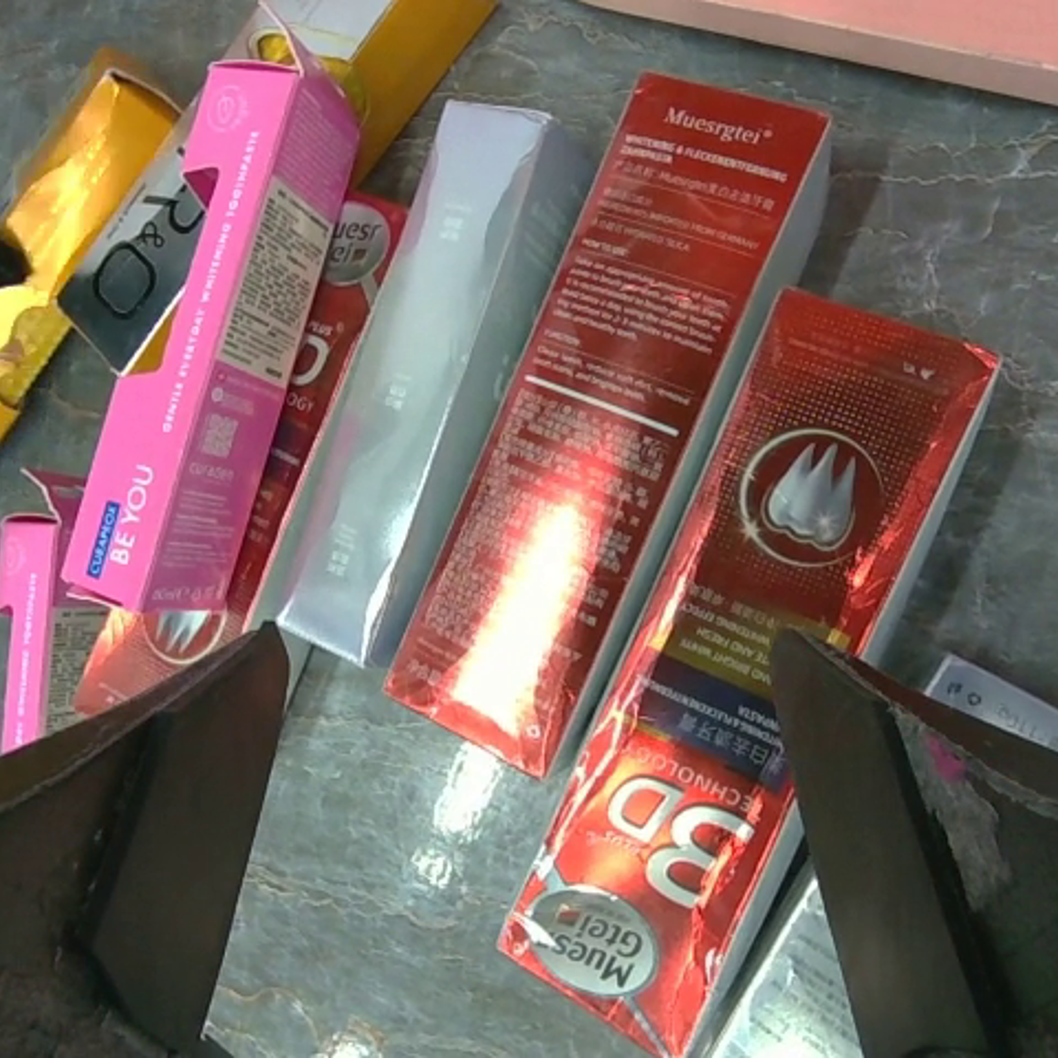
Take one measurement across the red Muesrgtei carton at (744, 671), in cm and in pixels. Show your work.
True span ≈ 19.2 cm
Edge pixels: (595, 1013), (897, 325)
Span in the image = √((897 - 595)² + (1013 - 325)²) = 751 px
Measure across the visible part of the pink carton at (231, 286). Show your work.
True span ≈ 16.5 cm
Edge pixels: (137, 610), (301, 47)
Span in the image = √((301 - 137)² + (610 - 47)²) = 586 px
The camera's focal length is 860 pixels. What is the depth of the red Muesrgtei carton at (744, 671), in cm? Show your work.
Distance from the camera = focal length × true span / span in the image = 860 × 19.2 / 751 = 22.0 cm
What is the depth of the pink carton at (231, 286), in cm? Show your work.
Distance from the camera = focal length × true span / span in the image = 860 × 16.5 / 586 = 24.2 cm
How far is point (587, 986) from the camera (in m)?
0.226
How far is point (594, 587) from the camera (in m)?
0.233
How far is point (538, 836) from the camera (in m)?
0.275
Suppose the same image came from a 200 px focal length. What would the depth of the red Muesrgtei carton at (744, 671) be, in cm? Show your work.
Distance from the camera = focal length × true span / span in the image = 200 × 19.2 / 751 = 5.1 cm
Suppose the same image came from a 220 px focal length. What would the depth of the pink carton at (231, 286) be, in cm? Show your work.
Distance from the camera = focal length × true span / span in the image = 220 × 16.5 / 586 = 6.2 cm
